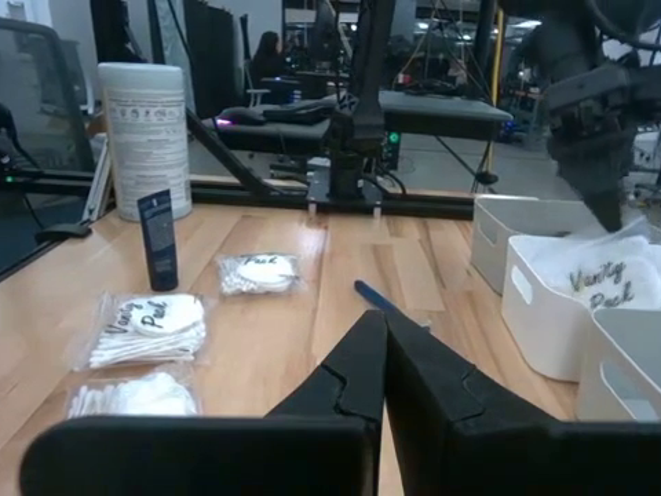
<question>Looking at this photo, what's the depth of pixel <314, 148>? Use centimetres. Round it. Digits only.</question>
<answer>111</answer>
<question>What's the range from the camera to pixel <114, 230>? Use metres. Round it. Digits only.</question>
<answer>0.61</answer>
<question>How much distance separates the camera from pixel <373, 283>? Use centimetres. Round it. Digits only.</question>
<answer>51</answer>
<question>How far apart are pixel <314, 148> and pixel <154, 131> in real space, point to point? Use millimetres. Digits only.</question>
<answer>551</answer>
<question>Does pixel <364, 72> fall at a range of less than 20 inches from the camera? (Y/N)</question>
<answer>N</answer>
